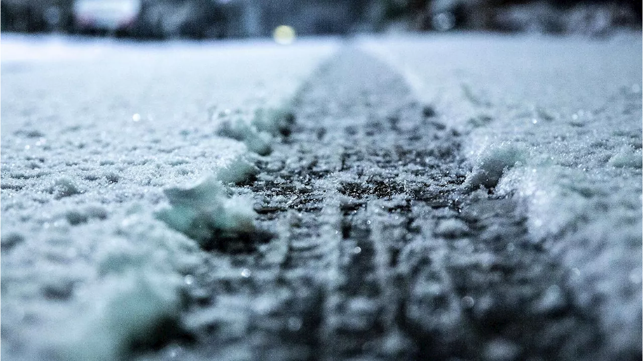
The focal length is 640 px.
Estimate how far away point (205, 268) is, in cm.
38.8
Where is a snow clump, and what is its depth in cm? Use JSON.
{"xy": [208, 213], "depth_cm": 43.9}
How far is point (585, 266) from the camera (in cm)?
35.9
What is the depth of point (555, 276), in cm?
36.2
